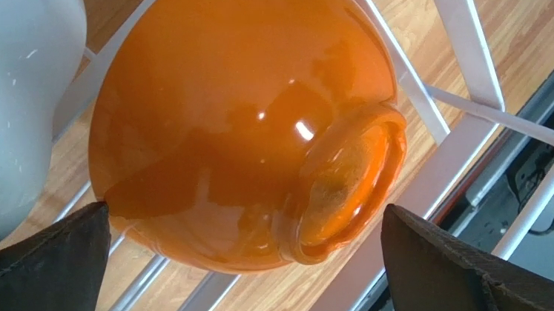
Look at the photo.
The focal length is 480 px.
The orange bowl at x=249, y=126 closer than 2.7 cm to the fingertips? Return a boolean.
False
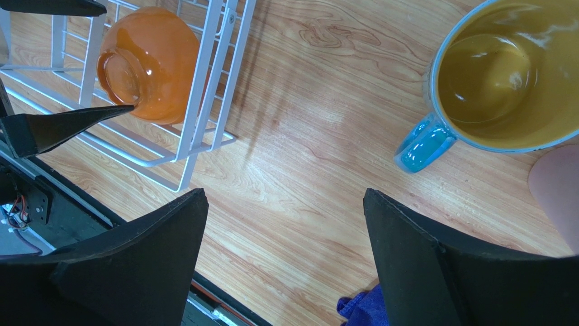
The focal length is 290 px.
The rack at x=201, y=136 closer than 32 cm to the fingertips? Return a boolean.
True
